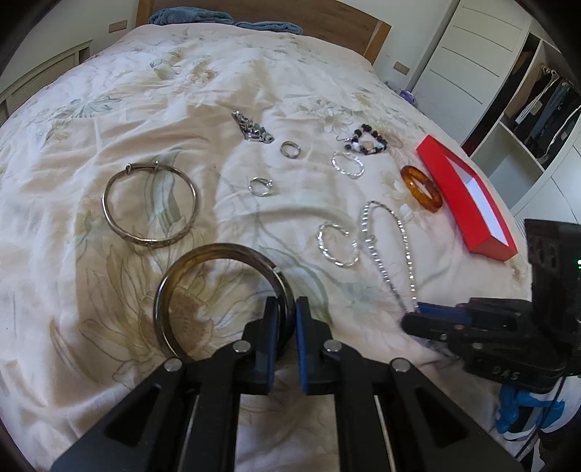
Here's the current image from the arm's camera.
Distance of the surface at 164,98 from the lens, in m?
about 0.210 m
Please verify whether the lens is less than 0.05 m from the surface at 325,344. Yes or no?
no
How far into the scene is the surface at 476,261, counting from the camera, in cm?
about 22.0 cm
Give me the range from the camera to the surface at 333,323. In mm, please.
about 124 mm
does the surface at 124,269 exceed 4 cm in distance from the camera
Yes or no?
yes
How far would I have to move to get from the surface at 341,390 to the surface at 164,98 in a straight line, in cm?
about 33.1 cm
